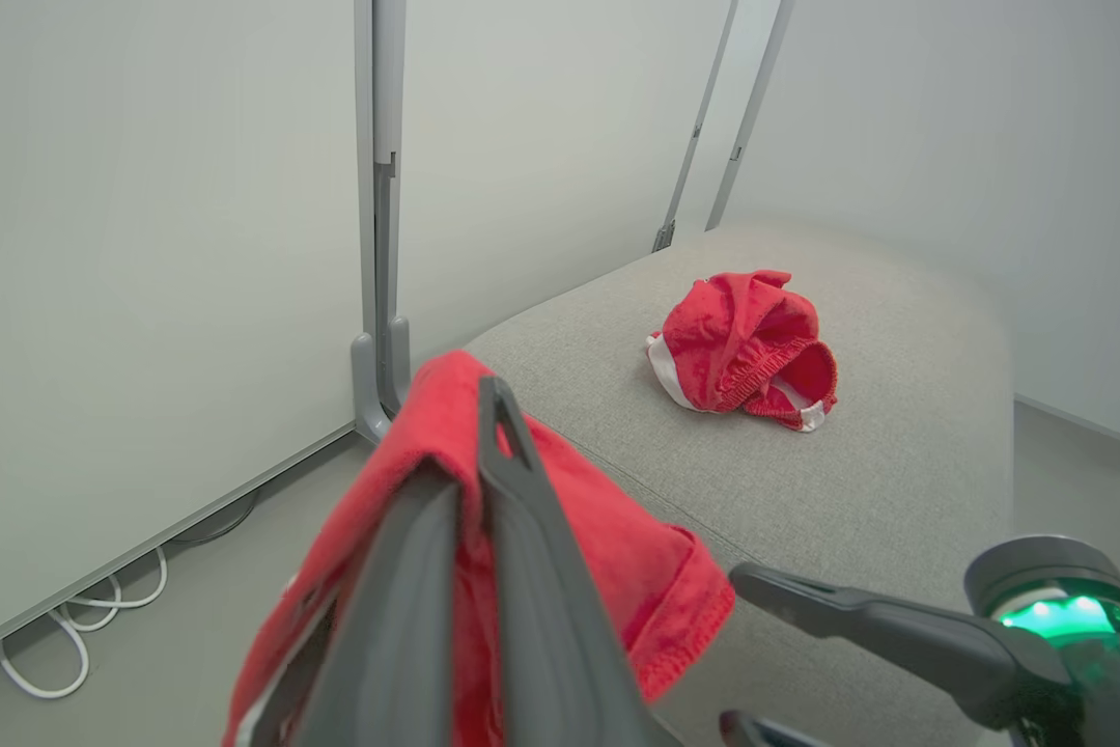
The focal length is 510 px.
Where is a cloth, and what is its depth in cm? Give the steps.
Position in the image: (737, 354)
Edge pixels: (662, 325), (834, 360)
Size in pixels = √((834 - 662)² + (360 - 325)²) = 176 px
Actual size ≈ 16.1 cm
Distance = focal length · actual size / size in pixels = 510 · 16.1 / 176 = 46.7 cm
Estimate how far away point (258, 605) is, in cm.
66.0
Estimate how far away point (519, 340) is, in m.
0.60
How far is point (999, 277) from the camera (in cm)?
100.7
